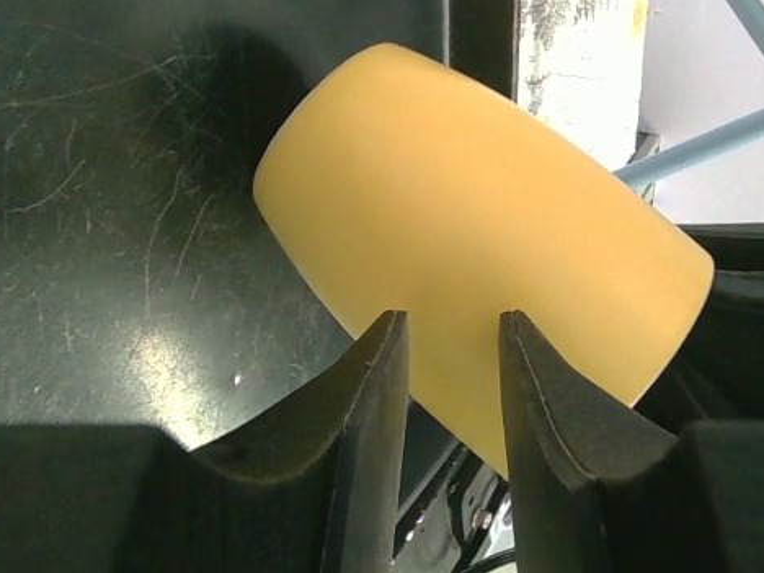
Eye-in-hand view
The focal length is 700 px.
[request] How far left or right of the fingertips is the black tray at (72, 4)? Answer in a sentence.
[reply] Centering the tool tip on the black tray at (72, 4) calls for a sideways translation of 7.7 centimetres left.
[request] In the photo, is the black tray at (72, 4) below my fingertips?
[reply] No.
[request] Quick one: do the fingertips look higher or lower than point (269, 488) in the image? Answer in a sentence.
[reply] The fingertips are higher in the image.
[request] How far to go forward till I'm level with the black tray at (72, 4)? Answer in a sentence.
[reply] To be level with the black tray at (72, 4), the gripper must still advance 4.2 centimetres.
